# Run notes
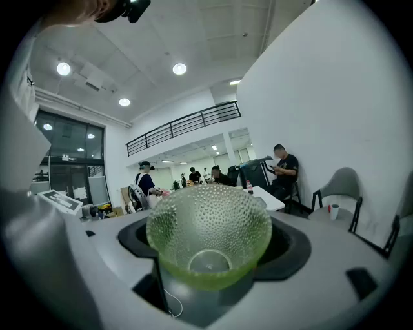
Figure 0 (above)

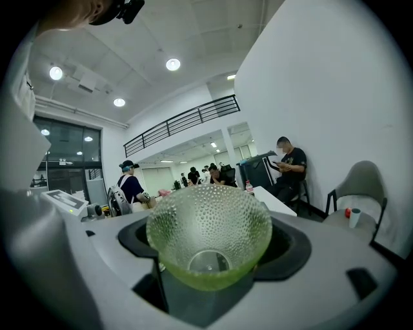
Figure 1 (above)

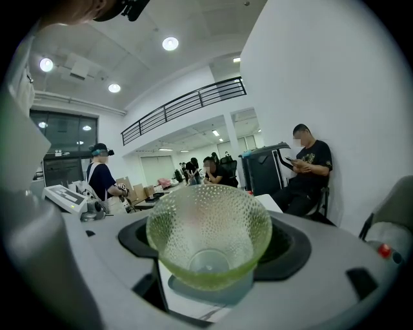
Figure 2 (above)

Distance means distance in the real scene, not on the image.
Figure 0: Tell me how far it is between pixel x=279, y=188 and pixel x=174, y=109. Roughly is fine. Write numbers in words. five hundred nineteen centimetres
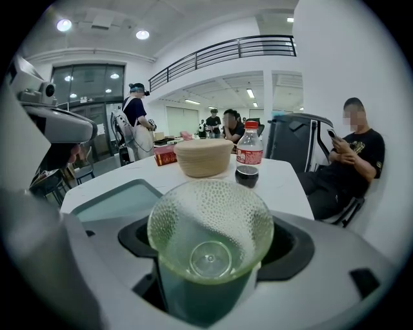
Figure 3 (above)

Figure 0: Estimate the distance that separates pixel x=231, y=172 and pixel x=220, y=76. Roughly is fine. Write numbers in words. four hundred forty-six centimetres
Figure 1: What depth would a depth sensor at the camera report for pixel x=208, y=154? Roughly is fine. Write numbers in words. seven hundred twenty centimetres
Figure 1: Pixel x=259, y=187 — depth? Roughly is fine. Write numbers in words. one hundred one centimetres
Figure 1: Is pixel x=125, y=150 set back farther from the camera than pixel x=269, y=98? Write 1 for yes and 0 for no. 1
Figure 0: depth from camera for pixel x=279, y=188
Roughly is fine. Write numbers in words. one hundred twenty-nine centimetres
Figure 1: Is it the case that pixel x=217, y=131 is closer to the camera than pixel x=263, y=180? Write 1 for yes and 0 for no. 0
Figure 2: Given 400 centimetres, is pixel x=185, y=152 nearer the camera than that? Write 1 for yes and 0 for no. 0
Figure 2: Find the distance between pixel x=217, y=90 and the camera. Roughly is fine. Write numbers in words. three hundred one centimetres
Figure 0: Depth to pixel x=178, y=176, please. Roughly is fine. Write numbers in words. seven hundred seventy-two centimetres
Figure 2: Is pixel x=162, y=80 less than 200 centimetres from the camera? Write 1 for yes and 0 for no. 0
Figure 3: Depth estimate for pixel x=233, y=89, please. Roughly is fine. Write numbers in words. three hundred forty-nine centimetres
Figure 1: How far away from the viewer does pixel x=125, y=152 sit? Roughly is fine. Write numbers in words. four hundred fifty-nine centimetres
